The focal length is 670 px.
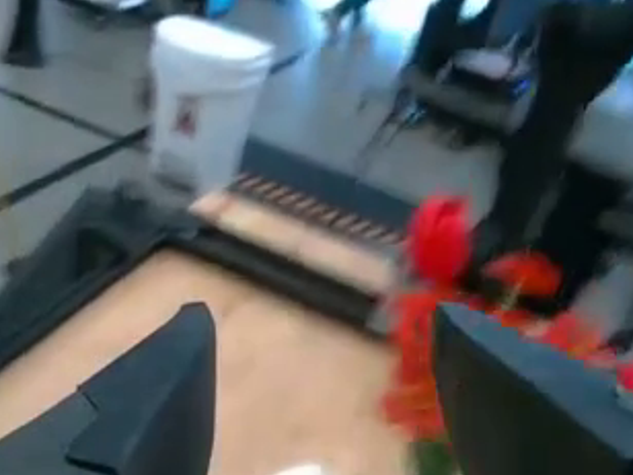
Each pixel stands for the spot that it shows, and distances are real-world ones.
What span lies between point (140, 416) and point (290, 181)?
2.927m

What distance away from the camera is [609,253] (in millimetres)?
1228

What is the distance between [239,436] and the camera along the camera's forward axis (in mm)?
618

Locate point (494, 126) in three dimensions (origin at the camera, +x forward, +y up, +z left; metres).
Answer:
(1.264, 0.206, -0.327)

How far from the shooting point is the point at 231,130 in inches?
102.25

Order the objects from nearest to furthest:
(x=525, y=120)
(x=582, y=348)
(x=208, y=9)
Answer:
(x=582, y=348)
(x=525, y=120)
(x=208, y=9)

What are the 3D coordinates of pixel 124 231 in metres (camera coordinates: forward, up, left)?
(0.818, 0.008, 0.241)

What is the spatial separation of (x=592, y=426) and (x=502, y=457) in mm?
19

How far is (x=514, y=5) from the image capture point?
1.302 metres

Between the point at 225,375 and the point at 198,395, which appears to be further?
the point at 225,375

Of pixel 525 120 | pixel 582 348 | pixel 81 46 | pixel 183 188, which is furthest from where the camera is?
pixel 81 46

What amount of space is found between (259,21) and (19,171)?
2.865m

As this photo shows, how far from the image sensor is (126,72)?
3.616 metres

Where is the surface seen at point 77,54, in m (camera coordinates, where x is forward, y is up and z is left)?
(3.680, 1.045, 1.370)

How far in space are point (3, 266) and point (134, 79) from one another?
184.1cm

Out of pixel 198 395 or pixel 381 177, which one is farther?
pixel 381 177

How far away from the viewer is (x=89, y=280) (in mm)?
732

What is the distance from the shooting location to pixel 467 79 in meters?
1.357

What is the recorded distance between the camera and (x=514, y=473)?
0.268 feet

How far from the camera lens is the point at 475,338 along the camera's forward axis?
9.3 cm

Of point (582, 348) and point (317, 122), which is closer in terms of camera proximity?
point (582, 348)

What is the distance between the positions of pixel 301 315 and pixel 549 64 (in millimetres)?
386

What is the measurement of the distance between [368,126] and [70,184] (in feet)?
5.950
